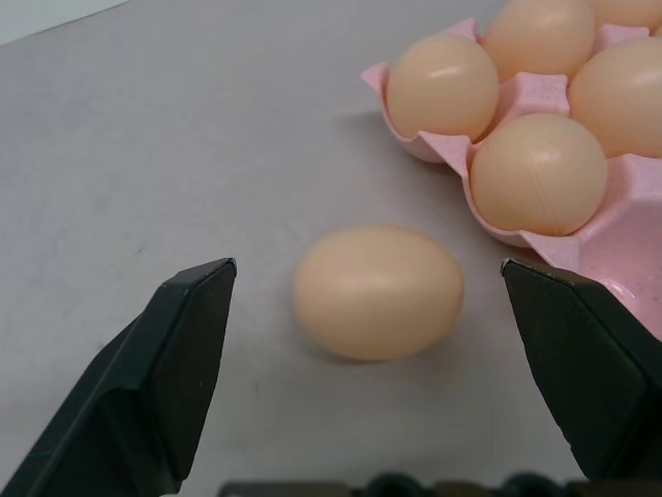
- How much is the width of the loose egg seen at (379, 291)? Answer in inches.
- 1.8 inches
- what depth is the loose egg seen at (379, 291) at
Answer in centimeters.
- 9.9 centimeters
